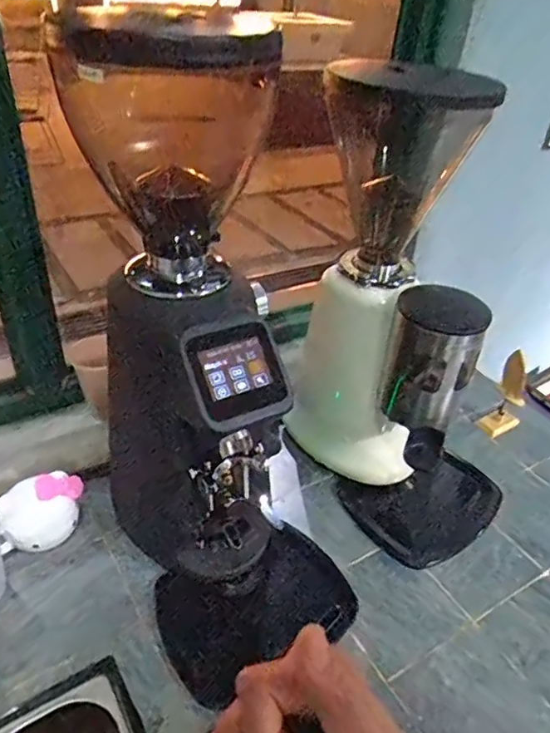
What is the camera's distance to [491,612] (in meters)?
0.738

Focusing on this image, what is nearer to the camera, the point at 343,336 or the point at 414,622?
the point at 414,622

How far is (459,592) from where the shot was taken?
76.4 cm

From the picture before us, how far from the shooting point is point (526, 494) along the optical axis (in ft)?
3.056

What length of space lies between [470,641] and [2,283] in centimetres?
81.1

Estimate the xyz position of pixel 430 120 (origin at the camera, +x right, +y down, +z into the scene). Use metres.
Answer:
(0.195, -0.307, 0.684)

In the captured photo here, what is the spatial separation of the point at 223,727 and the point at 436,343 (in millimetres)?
560

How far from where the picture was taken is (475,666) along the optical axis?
68.6cm

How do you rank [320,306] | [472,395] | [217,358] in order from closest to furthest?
[217,358] → [320,306] → [472,395]

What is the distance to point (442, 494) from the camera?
35.35 inches

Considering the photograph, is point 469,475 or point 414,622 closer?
point 414,622

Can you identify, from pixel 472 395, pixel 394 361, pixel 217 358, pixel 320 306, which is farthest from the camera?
pixel 472 395

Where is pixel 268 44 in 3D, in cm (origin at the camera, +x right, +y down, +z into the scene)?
(-0.6, -29.0, 49.3)

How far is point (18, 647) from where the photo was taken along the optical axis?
0.675 metres

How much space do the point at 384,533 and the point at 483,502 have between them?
0.631ft

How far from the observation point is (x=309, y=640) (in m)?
0.238

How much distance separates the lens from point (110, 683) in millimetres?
628

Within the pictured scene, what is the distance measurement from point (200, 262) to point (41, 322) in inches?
13.58

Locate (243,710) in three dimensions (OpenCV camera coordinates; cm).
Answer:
(-1.4, 15.5, 24.5)

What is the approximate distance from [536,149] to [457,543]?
0.879 m

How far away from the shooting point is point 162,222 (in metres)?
0.571

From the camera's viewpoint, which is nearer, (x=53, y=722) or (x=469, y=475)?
(x=53, y=722)

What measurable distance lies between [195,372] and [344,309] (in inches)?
14.43
